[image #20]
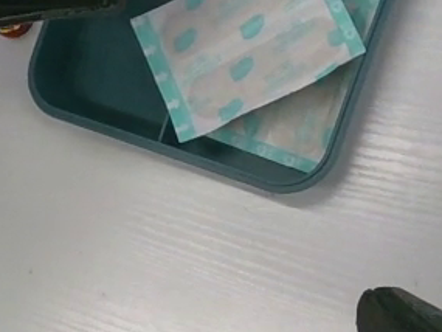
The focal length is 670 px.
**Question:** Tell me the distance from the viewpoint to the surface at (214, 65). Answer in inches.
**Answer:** Approximately 11.8 in

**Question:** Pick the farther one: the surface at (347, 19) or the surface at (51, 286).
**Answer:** The surface at (51, 286)

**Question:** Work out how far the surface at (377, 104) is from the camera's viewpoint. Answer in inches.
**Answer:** Approximately 12.0 in

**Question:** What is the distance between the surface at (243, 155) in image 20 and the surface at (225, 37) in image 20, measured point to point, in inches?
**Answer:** Approximately 2.2 in

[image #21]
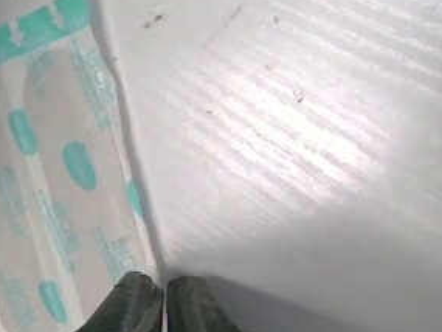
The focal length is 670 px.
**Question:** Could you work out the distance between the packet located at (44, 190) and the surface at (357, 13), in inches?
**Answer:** Approximately 3.4 in

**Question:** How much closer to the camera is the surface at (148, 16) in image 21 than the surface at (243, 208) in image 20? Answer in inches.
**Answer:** 6.8 in

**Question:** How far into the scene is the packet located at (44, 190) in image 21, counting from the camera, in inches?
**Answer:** Approximately 6.5 in

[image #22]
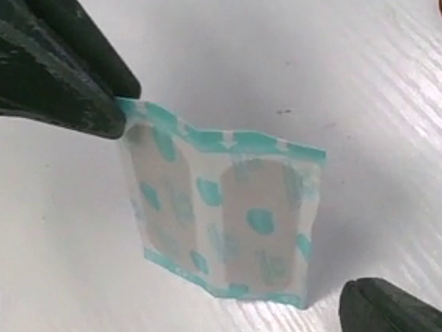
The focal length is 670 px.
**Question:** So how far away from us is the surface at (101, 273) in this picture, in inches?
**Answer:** Approximately 11.0 in

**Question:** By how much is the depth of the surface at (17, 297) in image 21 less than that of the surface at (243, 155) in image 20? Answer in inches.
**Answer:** 5.6 in

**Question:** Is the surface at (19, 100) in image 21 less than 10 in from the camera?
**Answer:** Yes

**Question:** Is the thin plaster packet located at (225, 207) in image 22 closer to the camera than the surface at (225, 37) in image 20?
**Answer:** Yes

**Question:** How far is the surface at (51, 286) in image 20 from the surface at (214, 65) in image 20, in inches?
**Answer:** Approximately 5.5 in

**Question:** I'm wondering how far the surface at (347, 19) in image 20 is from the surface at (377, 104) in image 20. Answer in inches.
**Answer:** Approximately 1.6 in

